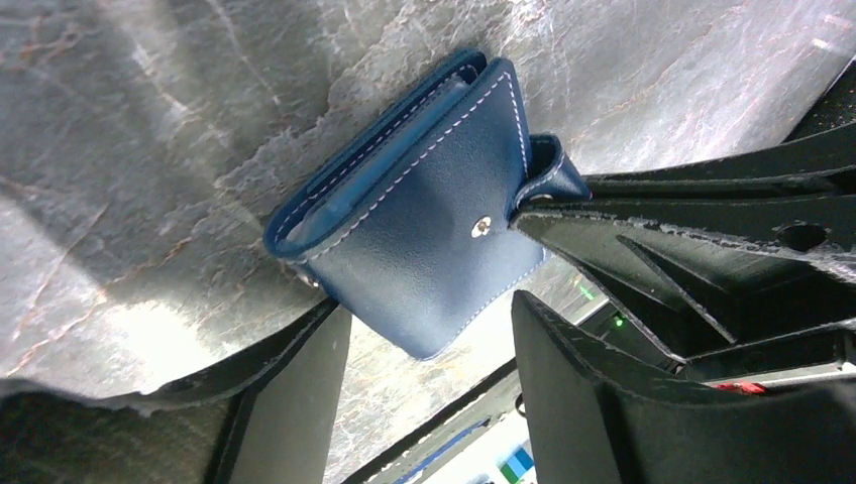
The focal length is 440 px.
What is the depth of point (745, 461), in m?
0.041
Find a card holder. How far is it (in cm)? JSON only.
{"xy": [391, 231], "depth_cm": 11.9}
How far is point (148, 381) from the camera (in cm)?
12.0
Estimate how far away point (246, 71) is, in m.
0.083
